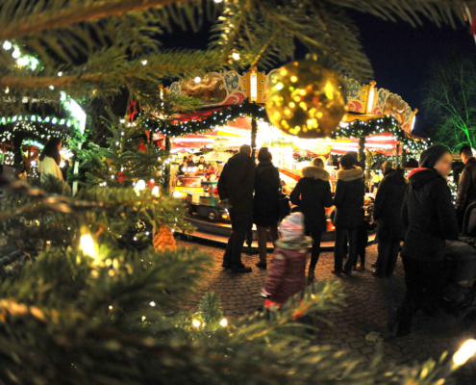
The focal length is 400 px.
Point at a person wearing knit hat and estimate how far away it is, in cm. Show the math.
Pixel: (425, 234)
Edge pixels: (410, 332), (437, 145)
Apparent size = √((437 - 410)² + (332 - 145)²) = 189 px
Physical size ≈ 150.6 cm
Depth = focal length · physical size / apparent size = 400 · 150.6 / 189 = 318.7 cm
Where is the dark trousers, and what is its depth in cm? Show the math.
Pixel: (419, 289)
Edge pixels: (403, 333), (431, 261)
Apparent size = √((431 - 403)² + (333 - 261)²) = 77 px
Physical size ≈ 63.4 cm
Depth = focal length · physical size / apparent size = 400 · 63.4 / 77 = 329.4 cm
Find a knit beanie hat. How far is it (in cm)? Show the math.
Pixel: (433, 156)
Edge pixels: (419, 166), (445, 146)
Apparent size = √((445 - 419)² + (166 - 146)²) = 33 px
Physical size ≈ 26.0 cm
Depth = focal length · physical size / apparent size = 400 · 26.0 / 33 = 315.2 cm
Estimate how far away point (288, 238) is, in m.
3.191
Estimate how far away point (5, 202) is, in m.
1.201
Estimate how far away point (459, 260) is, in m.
3.405
